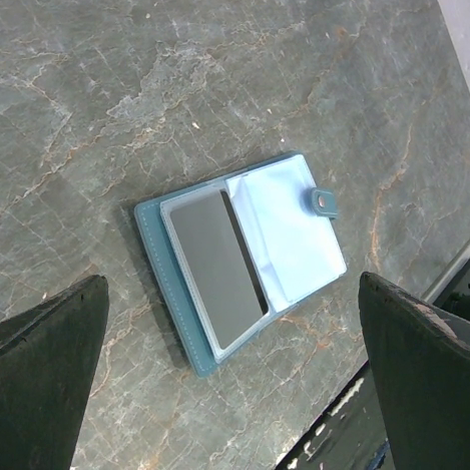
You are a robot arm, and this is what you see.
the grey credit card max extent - 86 millimeters
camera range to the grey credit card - 262 millimeters
